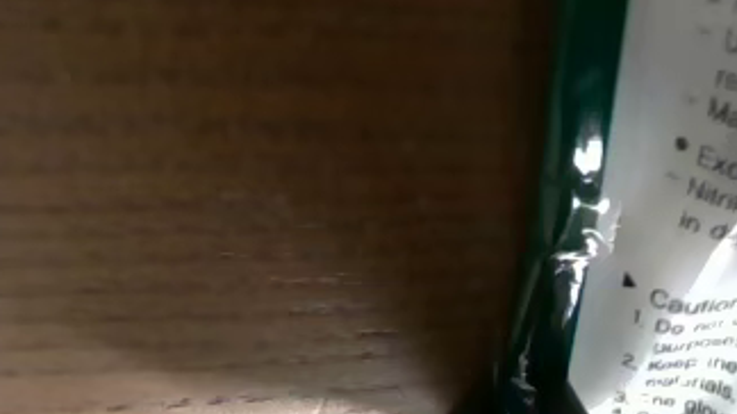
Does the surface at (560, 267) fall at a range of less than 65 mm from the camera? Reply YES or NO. NO
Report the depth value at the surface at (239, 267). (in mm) 84 mm
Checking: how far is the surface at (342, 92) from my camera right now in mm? 75 mm
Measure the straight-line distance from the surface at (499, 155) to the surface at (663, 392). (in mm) 37 mm
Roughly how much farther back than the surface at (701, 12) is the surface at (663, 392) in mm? 22 mm
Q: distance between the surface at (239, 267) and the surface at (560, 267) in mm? 35 mm
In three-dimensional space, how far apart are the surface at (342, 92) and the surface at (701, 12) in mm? 36 mm
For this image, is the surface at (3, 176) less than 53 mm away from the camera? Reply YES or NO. NO
